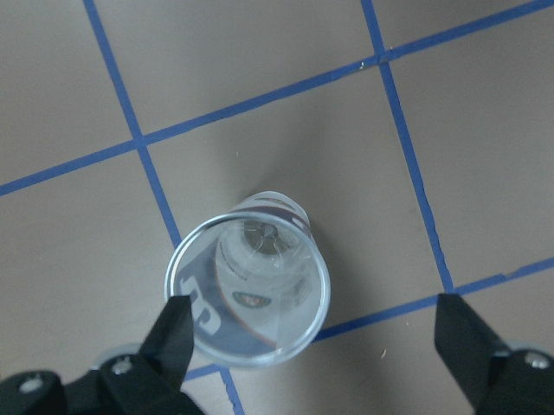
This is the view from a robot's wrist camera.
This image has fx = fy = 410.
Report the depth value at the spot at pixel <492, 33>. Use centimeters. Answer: 37.6 cm
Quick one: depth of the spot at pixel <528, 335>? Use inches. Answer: 15.9 in
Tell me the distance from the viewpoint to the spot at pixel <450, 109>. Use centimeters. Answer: 38.3 cm
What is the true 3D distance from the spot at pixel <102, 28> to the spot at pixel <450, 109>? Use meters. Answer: 0.338 m
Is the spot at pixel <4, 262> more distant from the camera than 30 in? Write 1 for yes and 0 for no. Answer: 0
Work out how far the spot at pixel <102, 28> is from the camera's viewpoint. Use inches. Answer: 15.0 in
